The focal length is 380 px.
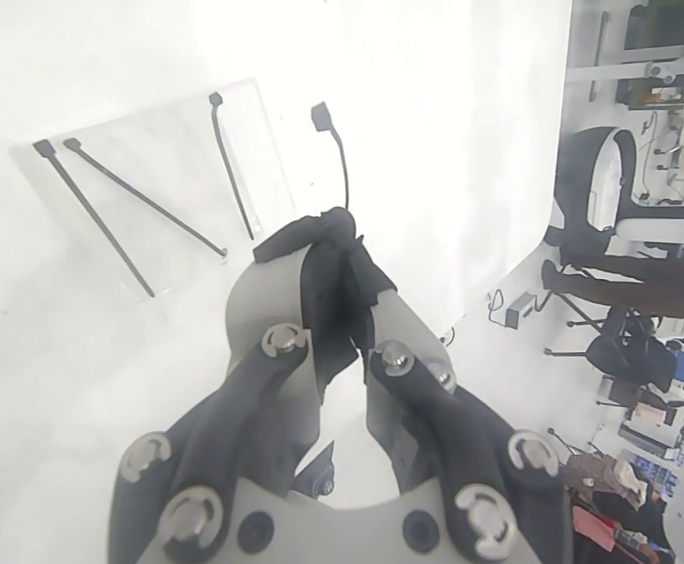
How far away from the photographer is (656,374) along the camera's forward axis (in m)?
2.877

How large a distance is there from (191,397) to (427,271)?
246 millimetres

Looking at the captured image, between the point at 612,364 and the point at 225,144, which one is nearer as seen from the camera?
the point at 225,144

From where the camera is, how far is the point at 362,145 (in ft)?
0.928

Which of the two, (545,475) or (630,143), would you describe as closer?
(545,475)

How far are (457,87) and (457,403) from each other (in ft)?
1.120

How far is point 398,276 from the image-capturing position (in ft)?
1.174

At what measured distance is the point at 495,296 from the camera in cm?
219.9

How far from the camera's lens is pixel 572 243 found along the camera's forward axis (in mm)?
2228

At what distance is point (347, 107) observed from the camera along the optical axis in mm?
264

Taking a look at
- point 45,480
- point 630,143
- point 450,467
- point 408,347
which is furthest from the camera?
point 630,143

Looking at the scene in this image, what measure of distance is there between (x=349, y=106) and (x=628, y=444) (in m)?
6.204

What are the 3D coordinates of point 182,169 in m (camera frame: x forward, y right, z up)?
(0.201, -0.084, 0.061)

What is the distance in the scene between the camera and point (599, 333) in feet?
10.283

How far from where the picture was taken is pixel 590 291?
2492 mm

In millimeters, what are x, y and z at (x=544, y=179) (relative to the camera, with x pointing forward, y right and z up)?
(526, 285, 146)

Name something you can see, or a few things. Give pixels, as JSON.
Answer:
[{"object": "black zip tie", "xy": [320, 118]}, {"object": "clear flat tray", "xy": [164, 145]}]

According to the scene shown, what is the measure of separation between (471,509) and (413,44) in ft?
1.053
